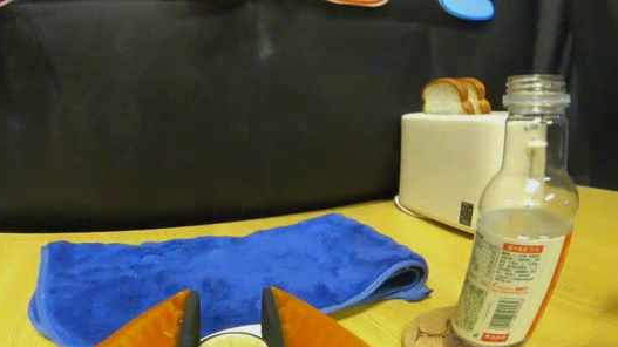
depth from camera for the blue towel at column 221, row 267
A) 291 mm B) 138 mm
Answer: A
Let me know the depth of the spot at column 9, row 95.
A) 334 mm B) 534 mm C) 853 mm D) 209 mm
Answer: A
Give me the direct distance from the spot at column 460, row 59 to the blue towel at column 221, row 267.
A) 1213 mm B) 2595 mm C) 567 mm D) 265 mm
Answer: C
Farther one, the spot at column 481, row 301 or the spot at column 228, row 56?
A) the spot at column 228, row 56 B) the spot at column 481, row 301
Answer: A
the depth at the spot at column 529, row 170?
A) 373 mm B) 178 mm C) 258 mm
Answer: B
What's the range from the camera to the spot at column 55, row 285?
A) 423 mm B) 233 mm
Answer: B
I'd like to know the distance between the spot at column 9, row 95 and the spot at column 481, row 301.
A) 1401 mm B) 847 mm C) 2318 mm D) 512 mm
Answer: D
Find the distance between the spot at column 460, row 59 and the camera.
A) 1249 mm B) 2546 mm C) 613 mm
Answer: C
